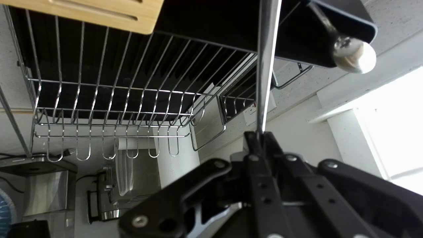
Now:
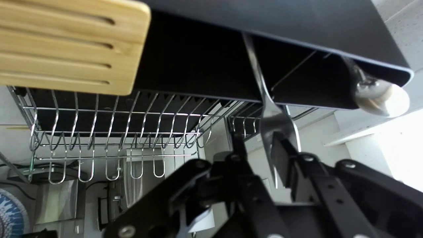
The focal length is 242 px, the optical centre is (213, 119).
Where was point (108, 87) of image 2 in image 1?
[136, 24]
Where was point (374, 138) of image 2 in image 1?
[353, 113]
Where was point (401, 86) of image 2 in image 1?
[369, 42]
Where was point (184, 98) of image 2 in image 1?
[179, 76]
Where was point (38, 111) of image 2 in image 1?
[42, 83]
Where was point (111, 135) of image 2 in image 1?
[110, 115]
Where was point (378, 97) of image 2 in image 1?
[352, 54]
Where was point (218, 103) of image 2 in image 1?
[211, 83]
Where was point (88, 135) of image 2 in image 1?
[87, 113]
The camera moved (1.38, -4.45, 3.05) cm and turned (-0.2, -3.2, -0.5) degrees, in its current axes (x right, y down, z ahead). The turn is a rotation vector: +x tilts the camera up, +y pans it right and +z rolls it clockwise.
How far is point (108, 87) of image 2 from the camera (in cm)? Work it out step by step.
Same point in image 1: (136, 24)
Lens distortion: small
Without the rotation = (136, 24) rotated by (0.2, 3.2, 0.5) degrees = (151, 24)
Shift in y = 24 - 87 = -63 px
Pixels from centre = 24 - 119 = -95 px
Depth = (focal length * move down - pixels from centre * move ahead) / shift = (242 * (-4.45) - (-95) * 3.05) / (-63) = (-1076.9 - (-289.75)) / (-63) = -787.15 / (-63) = 12.5 cm
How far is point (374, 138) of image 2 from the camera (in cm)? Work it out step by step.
Same point in image 1: (353, 113)
Lens distortion: small
Without the rotation = (353, 113) rotated by (0.2, 3.2, 0.5) degrees = (372, 113)
Shift in y = 113 - 138 = -25 px
Pixels from centre = 113 - 119 = -6 px
Depth = (focal length * move down - pixels from centre * move ahead) / shift = (242 * (-4.45) - (-6) * 3.05) / (-25) = (-1076.9 - (-18.3)) / (-25) = -1058.6 / (-25) = 42.3 cm
